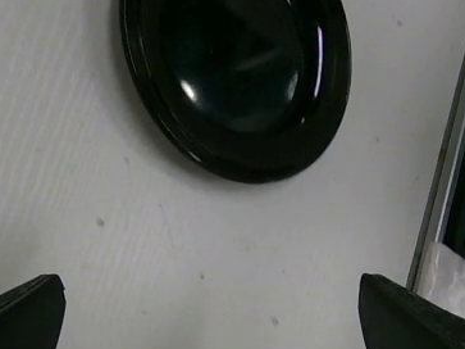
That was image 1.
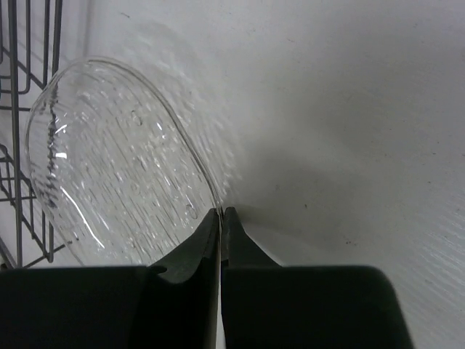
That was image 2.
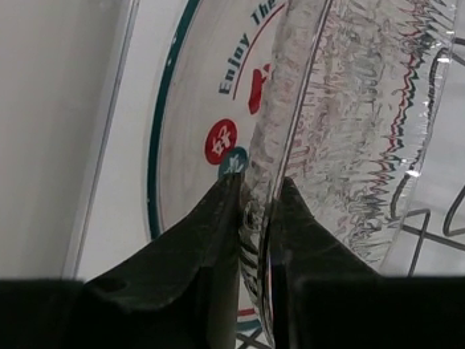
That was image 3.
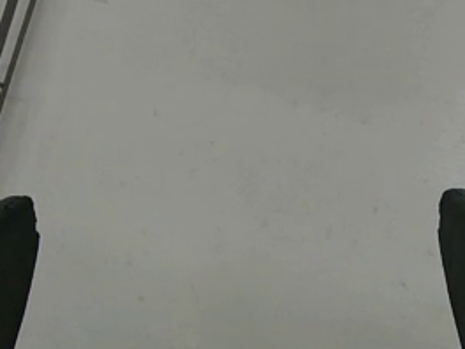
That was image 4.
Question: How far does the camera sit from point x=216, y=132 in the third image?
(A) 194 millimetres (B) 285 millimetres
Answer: (A)

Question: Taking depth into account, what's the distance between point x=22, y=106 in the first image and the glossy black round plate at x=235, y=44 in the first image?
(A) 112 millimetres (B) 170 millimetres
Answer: (A)

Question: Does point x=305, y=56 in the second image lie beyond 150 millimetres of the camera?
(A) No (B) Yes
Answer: (A)

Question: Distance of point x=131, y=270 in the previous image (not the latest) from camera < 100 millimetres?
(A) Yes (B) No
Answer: (A)

